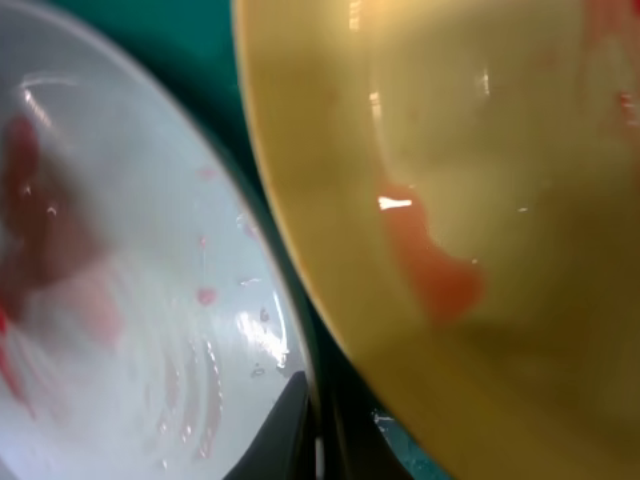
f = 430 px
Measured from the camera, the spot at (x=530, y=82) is 3.0 inches away.
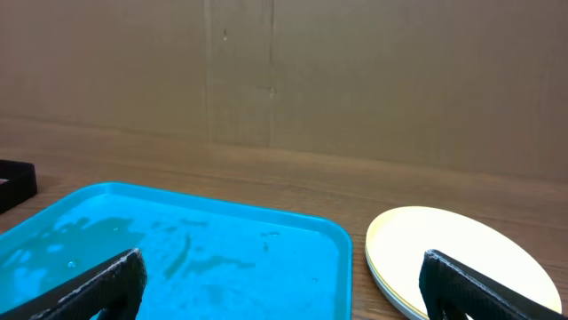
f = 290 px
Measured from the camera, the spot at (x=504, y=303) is 2.4 inches away.
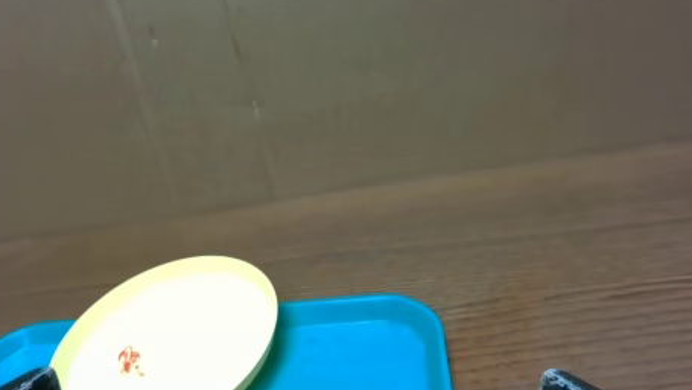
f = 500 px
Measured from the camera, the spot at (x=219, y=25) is 22.7 inches away.
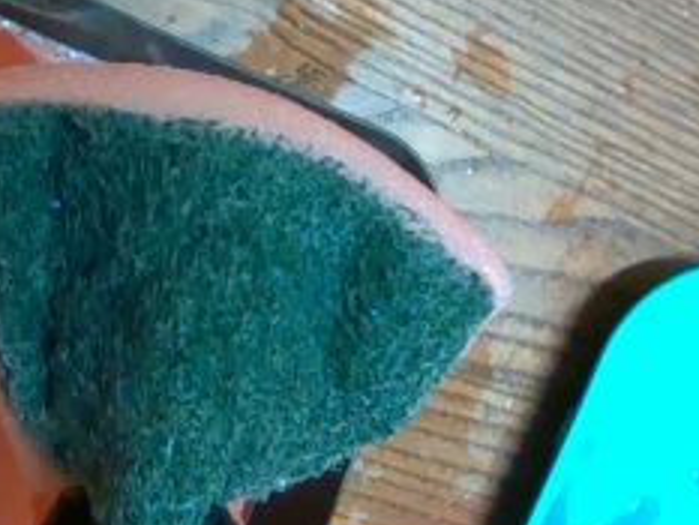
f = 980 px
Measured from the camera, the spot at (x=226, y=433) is 3.5 inches away.
